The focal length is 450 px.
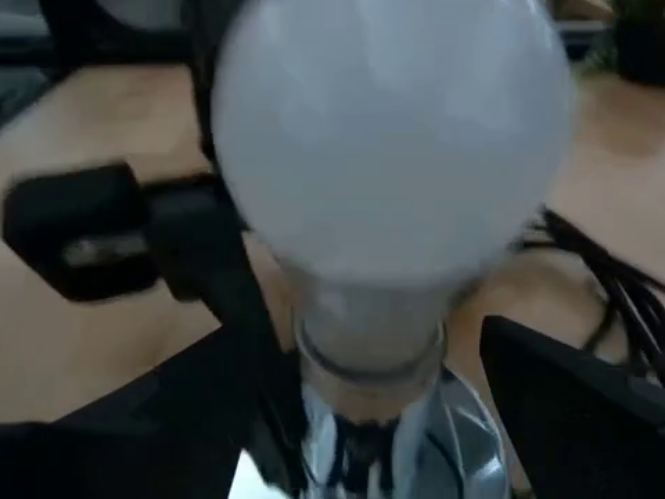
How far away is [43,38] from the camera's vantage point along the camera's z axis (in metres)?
0.519

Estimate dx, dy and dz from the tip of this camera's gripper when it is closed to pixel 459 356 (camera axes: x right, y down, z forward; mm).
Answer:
(48, 29, 94)

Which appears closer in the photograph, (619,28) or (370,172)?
(370,172)

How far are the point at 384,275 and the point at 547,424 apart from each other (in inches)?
1.61

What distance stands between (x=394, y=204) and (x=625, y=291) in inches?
8.12

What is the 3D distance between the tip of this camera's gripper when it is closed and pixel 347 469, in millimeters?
47

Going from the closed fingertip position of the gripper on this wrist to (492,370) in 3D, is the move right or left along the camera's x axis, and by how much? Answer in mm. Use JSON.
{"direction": "right", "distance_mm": 26}

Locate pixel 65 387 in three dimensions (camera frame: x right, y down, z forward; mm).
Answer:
(-114, 59, 188)

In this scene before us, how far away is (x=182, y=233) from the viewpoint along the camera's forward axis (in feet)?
0.466

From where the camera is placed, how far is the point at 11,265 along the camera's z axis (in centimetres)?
25.0

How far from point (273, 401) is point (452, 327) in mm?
114

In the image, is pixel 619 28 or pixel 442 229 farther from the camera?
pixel 619 28

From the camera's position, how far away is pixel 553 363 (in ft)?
0.254

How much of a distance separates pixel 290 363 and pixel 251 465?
52mm

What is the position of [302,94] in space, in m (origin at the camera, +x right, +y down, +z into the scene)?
(-0.004, -0.021, 0.062)

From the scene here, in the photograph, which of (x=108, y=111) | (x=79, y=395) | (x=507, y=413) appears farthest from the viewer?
(x=108, y=111)

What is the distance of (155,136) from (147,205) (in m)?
0.263

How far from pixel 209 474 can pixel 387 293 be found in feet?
0.140

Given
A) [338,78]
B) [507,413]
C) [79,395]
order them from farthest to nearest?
[79,395] → [507,413] → [338,78]

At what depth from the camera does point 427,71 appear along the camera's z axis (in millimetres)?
61

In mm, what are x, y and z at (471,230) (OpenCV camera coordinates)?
(22, -3, 70)

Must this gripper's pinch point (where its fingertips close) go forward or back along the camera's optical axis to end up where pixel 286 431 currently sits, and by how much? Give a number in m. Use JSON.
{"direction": "forward", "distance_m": 0.023}

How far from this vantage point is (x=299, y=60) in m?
0.061

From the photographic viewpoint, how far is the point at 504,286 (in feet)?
0.777

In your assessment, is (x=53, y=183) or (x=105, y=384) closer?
(x=53, y=183)

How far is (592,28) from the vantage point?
56.4 centimetres

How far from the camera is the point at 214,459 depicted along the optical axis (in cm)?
7.7
